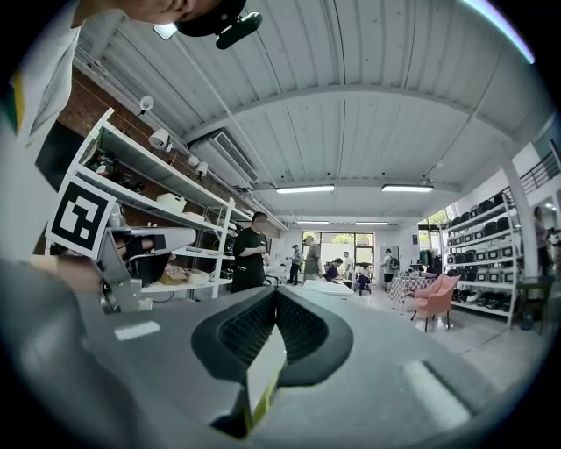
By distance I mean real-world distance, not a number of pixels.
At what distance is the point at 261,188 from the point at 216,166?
1252 millimetres

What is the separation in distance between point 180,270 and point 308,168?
2653 millimetres

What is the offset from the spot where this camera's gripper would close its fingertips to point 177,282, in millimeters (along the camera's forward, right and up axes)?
(1118, -1152, -653)

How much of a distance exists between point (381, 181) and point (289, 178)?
6.589 ft

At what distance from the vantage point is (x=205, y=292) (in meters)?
2.172

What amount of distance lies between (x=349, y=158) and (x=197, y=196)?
8.442 feet

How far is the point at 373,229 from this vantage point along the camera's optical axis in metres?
4.902

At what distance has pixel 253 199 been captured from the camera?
3337 millimetres

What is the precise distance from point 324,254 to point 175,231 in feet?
18.656

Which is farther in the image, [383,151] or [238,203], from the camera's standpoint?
[238,203]

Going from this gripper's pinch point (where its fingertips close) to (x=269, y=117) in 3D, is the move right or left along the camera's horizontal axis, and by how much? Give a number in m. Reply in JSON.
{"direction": "left", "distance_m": 0.118}

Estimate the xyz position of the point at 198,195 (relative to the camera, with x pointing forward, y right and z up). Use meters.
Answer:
(1.763, -1.177, 0.370)

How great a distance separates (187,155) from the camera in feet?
5.966

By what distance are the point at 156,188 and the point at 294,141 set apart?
2153mm

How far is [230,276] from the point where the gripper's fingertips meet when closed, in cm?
239.7

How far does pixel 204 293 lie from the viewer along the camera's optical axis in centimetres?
215.3

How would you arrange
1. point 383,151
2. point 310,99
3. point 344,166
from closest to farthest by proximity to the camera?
point 310,99, point 383,151, point 344,166

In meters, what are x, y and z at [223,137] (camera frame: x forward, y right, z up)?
(1.620, -0.775, 1.187)

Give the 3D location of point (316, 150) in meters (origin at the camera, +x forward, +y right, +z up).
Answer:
(2.010, 0.615, 1.173)

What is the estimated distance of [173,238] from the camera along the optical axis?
153 millimetres

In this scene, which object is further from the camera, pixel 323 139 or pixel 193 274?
pixel 323 139

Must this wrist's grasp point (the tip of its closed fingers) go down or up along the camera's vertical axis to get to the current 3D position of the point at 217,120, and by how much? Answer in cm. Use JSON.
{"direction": "up", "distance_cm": 138.4}

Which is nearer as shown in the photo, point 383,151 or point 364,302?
point 383,151

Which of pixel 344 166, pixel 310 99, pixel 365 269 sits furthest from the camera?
pixel 365 269

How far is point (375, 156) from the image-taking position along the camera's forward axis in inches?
72.78

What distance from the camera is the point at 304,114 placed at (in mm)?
1428

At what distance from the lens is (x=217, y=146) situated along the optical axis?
68.94 inches
